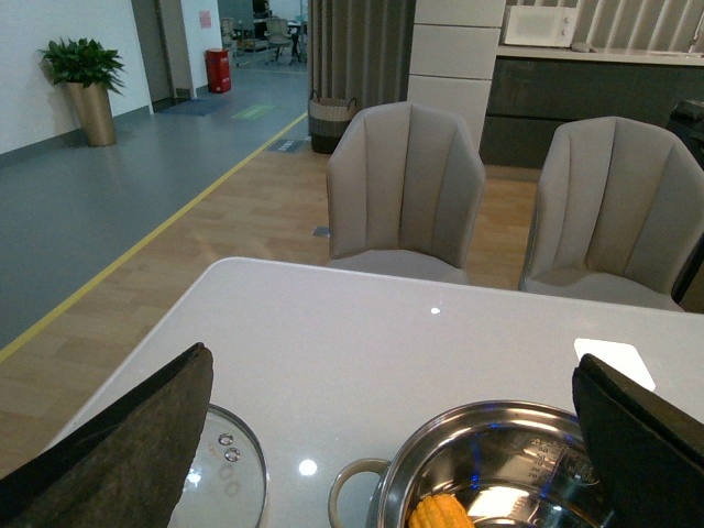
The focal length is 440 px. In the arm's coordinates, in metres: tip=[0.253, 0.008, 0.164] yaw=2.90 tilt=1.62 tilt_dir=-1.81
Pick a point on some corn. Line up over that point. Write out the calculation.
Corn: pixel (441, 510)
Spot straight below the gripper: below the picture
Offset right in the picture: about 0.070 m
Offset up in the picture: about 0.140 m
Picture right, in the arm's axes = (cos(yaw), sin(yaw)) = (cos(2.90), sin(2.90)) = (-0.971, 0.239)
Picture up, in the arm's axes = (-sin(yaw), cos(yaw)) = (-0.239, -0.971)
Move = offset right * picture right + offset up * picture up = 0.070 * (-0.971, 0.239) + 0.140 * (-0.239, -0.971) = (-0.101, -0.119) m
Target = tip + move = (0.253, 0.008) + (-0.101, -0.119) = (0.152, -0.111) m
Length of the move = sqrt((-0.101)^2 + (-0.119)^2) = 0.156 m
Lined up before the move (within 0.02 m)? 0.156 >= 0.02, so no
